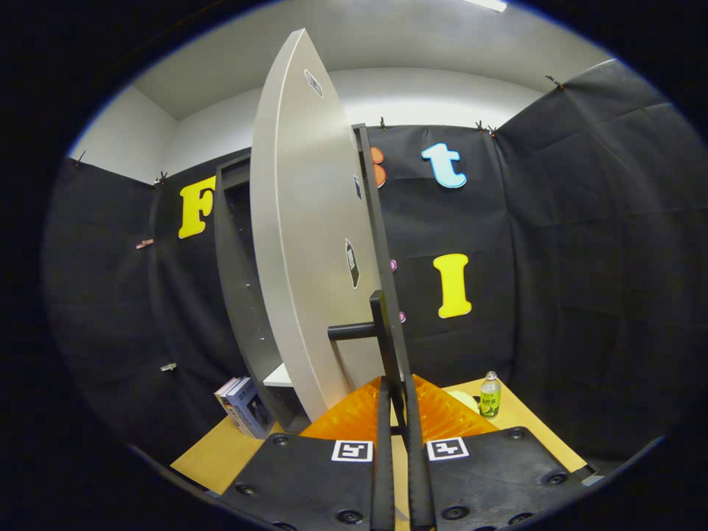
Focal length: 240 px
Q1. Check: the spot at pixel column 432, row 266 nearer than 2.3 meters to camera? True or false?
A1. True

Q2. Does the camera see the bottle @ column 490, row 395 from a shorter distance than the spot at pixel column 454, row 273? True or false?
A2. True

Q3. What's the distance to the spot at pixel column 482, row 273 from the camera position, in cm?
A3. 93 centimeters

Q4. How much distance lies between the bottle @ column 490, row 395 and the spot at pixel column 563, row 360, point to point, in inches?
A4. 19 inches

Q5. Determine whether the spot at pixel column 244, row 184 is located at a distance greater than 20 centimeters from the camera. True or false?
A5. True

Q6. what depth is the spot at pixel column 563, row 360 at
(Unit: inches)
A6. 25 inches

